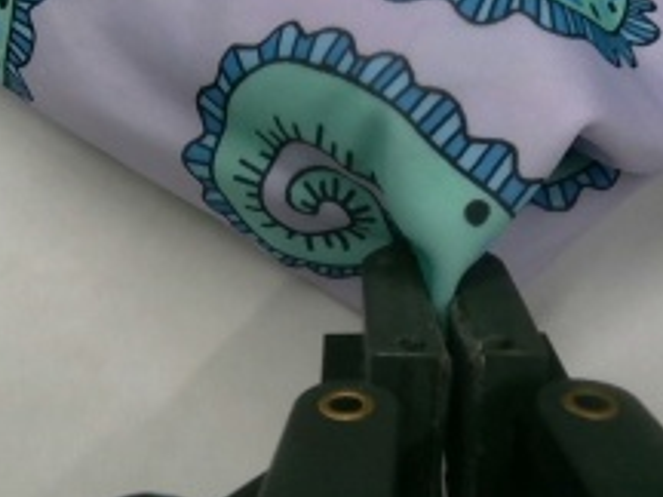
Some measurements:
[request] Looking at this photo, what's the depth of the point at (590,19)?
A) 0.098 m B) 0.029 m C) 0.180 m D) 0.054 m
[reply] A
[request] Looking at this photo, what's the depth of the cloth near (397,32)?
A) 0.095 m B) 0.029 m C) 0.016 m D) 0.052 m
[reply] A
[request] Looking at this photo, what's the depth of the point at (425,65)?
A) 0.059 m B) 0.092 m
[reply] B
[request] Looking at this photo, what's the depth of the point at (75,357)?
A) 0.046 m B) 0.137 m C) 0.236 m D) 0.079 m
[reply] B
